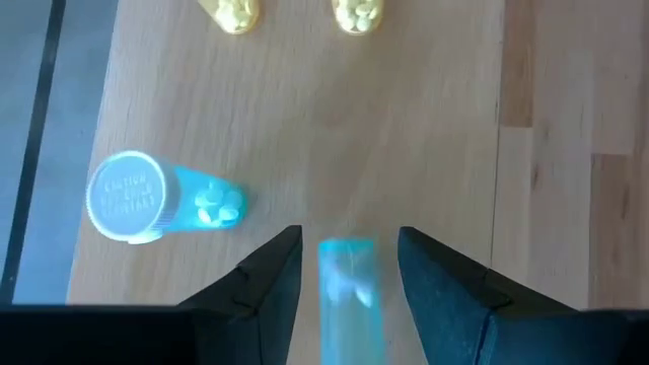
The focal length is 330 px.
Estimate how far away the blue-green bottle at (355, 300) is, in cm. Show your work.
Physical size ≈ 2.5 cm
Edge pixels: (320, 302), (380, 300)
Size in the image = √((380 - 320)² + (302 - 300)²) = 60 px
Distance from the camera = focal length · physical size / size in the image = 330 · 2.5 / 60 = 13.8 cm
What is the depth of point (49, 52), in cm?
140.7
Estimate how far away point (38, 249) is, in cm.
131.9
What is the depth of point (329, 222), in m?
0.143
